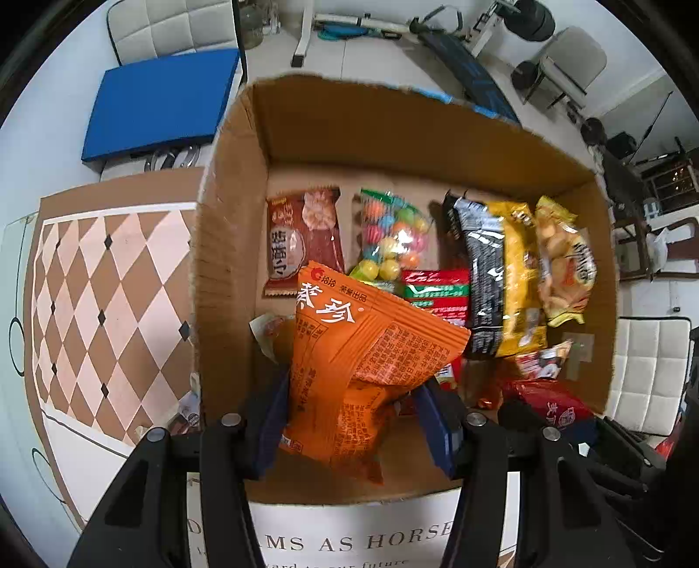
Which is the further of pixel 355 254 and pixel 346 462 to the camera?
pixel 355 254

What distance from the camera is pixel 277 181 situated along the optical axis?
226 millimetres

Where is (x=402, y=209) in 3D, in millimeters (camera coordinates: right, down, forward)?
(44, -75, 219)

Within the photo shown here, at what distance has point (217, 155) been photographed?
4.69 inches

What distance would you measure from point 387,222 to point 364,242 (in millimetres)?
25

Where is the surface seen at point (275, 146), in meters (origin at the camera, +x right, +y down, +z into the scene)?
(-0.065, -0.129, 0.197)

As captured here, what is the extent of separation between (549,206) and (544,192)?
8.1 cm

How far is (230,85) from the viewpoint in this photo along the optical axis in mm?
476

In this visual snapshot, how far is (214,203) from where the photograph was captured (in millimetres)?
127

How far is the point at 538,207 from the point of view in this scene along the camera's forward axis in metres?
0.19

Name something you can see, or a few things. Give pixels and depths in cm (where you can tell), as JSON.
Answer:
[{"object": "orange snack packet", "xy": [362, 349], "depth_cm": 9.5}, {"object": "red packet", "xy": [555, 401], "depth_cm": 11.0}, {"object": "checkered mat", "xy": [101, 306]}, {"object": "brown-red packet", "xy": [301, 235], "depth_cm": 20.8}, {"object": "open cardboard box", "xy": [393, 127], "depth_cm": 17.4}]

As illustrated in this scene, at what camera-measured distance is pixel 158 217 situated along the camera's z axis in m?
0.21

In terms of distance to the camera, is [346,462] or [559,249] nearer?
[346,462]

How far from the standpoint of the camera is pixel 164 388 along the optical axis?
206mm

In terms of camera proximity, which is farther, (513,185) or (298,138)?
(513,185)

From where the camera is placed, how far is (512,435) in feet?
0.23

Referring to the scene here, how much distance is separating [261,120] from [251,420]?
194 mm

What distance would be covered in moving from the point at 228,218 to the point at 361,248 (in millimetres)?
121
